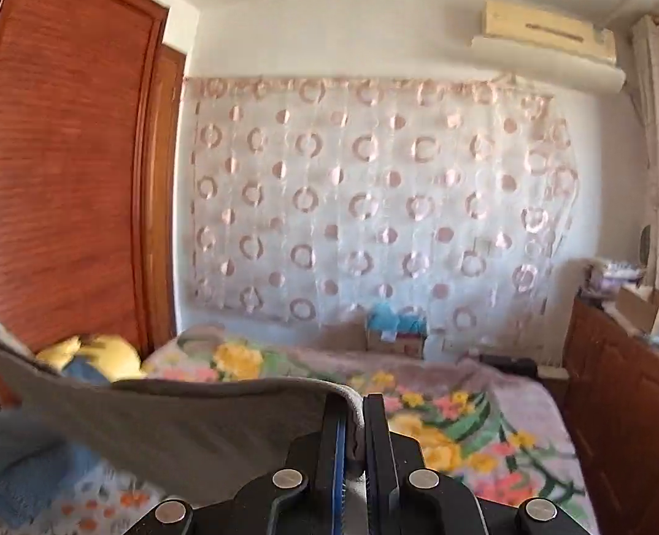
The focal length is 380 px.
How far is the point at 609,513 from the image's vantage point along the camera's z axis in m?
0.922

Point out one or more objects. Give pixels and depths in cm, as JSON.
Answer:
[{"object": "bed", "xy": [510, 413], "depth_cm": 108.0}]

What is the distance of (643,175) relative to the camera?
5.271 ft

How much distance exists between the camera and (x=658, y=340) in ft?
3.538

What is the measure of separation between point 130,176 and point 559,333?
2.293m

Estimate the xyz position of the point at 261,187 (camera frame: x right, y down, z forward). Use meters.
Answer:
(-0.402, -0.480, 2.177)

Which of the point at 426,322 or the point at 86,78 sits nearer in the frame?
the point at 86,78

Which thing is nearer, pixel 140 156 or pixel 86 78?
pixel 86 78

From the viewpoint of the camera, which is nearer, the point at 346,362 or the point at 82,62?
the point at 82,62

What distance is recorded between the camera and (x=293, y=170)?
6.967ft

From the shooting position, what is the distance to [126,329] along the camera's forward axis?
124.7cm

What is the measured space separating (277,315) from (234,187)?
83.4cm

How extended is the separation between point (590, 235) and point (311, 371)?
1.725 meters

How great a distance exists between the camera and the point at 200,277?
236.0 cm

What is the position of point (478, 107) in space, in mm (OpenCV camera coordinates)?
(803, -909, 1838)

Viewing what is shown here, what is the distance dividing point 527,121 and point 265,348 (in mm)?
1797

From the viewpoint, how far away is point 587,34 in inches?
58.64

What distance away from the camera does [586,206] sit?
5.770ft
